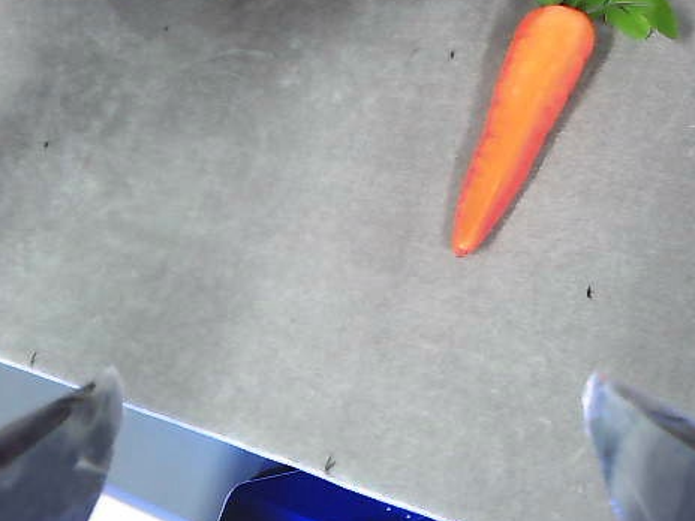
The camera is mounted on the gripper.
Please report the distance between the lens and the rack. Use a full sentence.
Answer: I can't tell, because I don't see any rack.
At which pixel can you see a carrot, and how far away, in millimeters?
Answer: x=523, y=116, 348 mm
